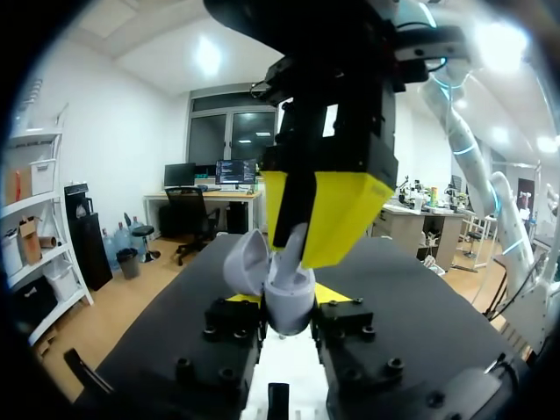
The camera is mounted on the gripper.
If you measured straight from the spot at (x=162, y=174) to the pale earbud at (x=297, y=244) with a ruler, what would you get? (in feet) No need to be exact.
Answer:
11 feet
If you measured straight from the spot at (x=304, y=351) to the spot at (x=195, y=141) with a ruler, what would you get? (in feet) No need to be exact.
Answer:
11 feet
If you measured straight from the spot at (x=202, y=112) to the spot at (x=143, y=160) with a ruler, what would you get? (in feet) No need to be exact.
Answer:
5 feet
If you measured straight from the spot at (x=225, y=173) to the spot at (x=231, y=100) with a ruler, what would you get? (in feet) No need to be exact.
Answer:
5 feet
